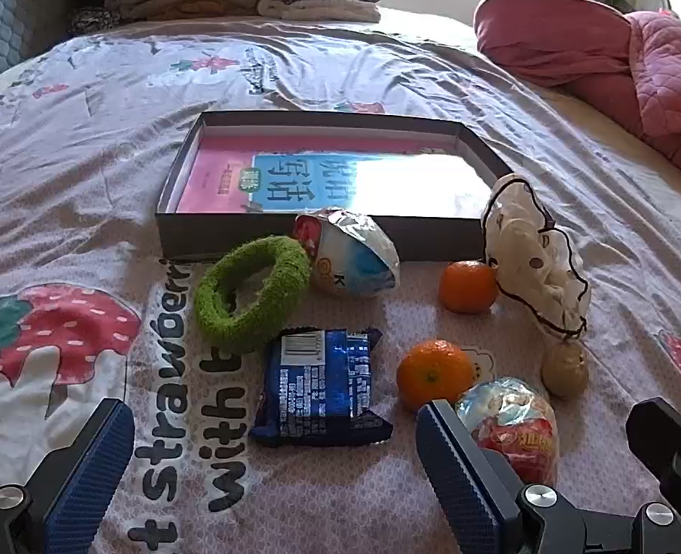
Depth of the bed @ (359, 551) from the viewer, in centimetres? Roughly is fine. Write numbers in words.
=> sixteen centimetres
Camera-to-point at (548, 44) range, in centimetres? Roughly is fine. Write numbers in words.
=> eighty-three centimetres
camera to the point at (239, 147) longer than camera to the point at (92, 314)? Yes or no?
=> yes
